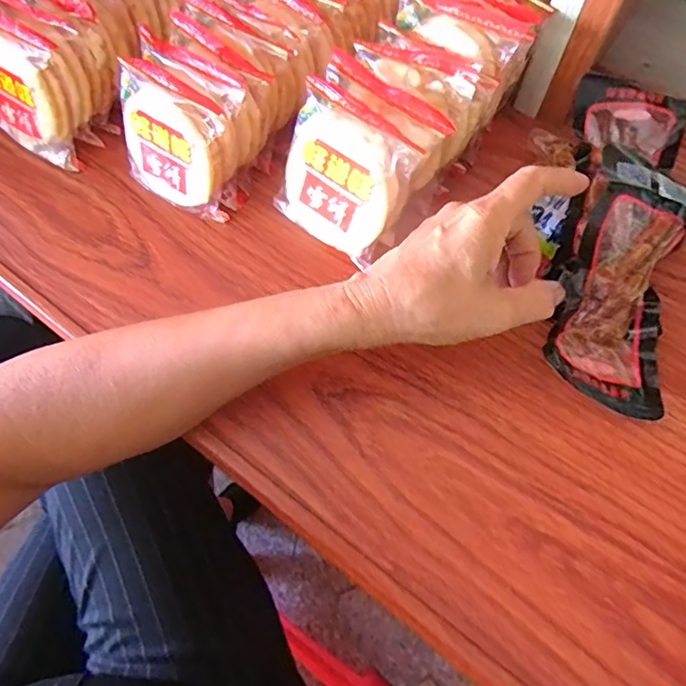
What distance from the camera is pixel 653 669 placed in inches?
11.11

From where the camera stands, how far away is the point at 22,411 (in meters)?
0.27

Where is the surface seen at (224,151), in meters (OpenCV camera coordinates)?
(-0.076, -0.123, 0.328)

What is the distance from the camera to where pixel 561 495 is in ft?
1.01

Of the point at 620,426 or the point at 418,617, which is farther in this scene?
the point at 620,426

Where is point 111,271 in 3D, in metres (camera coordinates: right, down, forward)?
(-0.160, -0.050, 0.360)

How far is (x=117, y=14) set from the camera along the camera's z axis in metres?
0.35

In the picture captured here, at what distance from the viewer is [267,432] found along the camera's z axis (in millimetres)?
319

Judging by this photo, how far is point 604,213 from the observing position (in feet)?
1.10

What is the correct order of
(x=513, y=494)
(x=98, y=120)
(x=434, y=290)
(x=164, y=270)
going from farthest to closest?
(x=98, y=120)
(x=164, y=270)
(x=513, y=494)
(x=434, y=290)

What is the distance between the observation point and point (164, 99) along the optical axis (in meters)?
0.32

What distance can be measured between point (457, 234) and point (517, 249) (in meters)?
0.07

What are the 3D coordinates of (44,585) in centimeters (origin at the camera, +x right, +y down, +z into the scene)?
(-27.9, 22.4, 51.5)

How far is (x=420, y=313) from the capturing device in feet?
0.86

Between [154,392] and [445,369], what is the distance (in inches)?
6.73

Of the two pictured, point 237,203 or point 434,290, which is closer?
point 434,290

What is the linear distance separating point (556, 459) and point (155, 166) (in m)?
0.32

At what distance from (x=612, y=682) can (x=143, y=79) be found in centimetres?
41.6

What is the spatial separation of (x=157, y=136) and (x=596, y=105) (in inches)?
12.09

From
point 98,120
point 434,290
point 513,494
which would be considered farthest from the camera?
point 98,120

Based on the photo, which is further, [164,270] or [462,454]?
[164,270]

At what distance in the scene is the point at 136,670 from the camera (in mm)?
438

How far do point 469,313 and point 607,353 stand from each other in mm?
118
